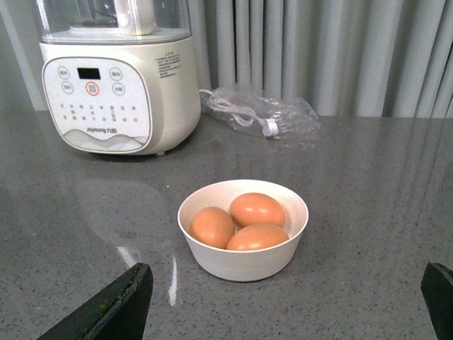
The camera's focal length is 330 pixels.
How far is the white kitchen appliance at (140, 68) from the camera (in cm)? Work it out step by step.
Real size: about 21.2 cm
Edges: (42, 78), (194, 64)
Apparent size = sqrt((194 - 42)^2 + (78 - 64)^2) = 153 px
Depth = focal length * real size / apparent size = 330 * 21.2 / 153 = 45.7 cm
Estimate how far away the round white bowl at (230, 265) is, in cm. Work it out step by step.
Real size: about 10.8 cm
Edges: (182, 230), (302, 230)
Apparent size = 302 - 182 = 120 px
Depth = focal length * real size / apparent size = 330 * 10.8 / 120 = 29.7 cm
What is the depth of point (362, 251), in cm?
32.8
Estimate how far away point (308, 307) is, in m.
0.269
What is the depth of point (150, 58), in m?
0.431
